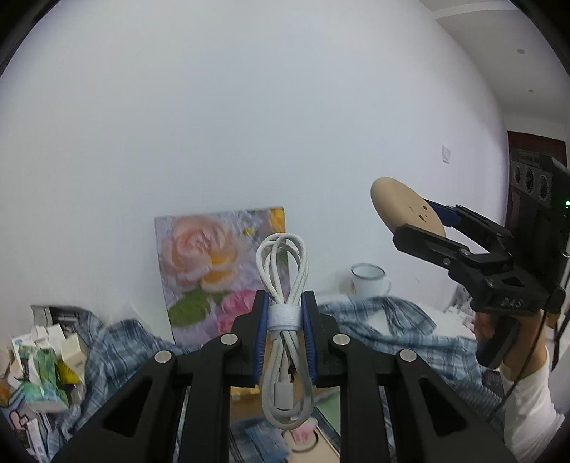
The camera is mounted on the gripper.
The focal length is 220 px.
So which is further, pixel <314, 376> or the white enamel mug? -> white enamel mug
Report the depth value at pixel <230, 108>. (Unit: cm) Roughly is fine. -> 45
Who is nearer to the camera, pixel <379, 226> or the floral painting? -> floral painting
